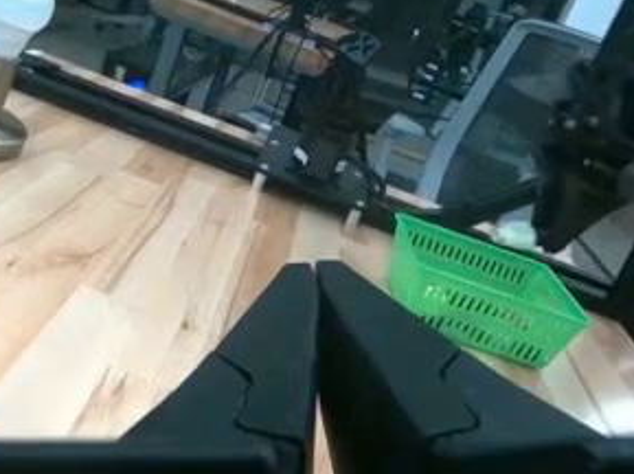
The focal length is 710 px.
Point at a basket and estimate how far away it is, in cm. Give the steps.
Location: (485, 295)
Endpoints: (392, 265), (581, 330)
Span in the image = √((581 − 392)² + (330 − 265)²) = 200 px
Real span ≈ 15.7 cm
Depth = focal length × real span ÷ span in the image = 710 × 15.7 ÷ 200 = 55.7 cm
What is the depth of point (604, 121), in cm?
49.4
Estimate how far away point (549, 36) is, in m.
1.644
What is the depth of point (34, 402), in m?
0.346
